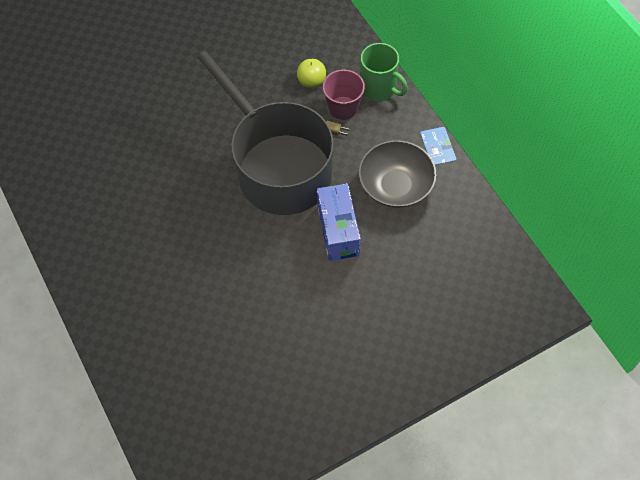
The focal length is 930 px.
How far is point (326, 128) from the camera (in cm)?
186.1
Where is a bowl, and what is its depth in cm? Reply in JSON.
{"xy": [397, 173], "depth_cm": 192.7}
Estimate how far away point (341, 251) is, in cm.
181.0
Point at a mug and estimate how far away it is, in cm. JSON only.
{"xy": [381, 81], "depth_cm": 195.7}
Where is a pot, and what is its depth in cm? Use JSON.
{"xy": [278, 151], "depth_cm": 195.6}
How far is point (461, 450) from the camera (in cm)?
239.6
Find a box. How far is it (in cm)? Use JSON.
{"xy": [338, 222], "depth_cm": 179.6}
